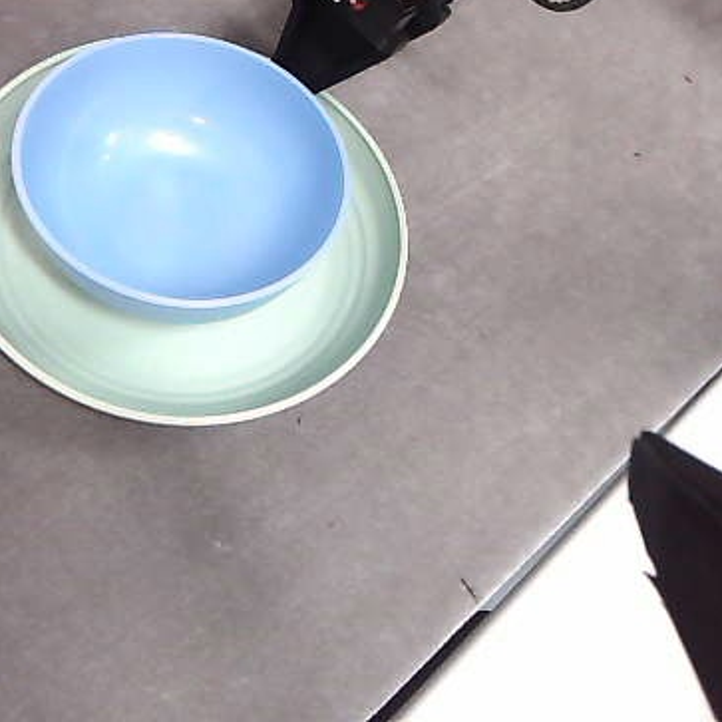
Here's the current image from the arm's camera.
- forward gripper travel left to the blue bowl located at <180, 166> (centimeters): 30.9
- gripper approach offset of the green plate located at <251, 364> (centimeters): 23.8
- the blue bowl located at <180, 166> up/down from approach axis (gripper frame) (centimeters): 4.3 down
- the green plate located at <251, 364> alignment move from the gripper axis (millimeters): 21 left and 112 down
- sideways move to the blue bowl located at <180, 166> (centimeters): 5.8 left
